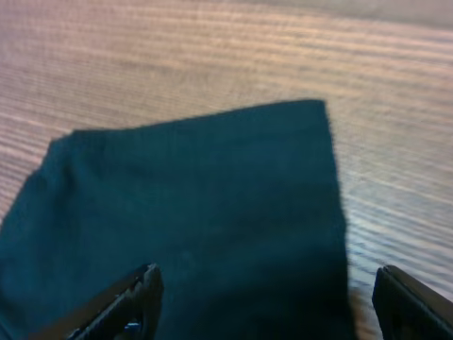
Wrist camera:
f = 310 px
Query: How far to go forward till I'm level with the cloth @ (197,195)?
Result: approx. 2.3 in
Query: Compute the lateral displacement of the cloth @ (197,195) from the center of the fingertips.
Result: left 1.3 in
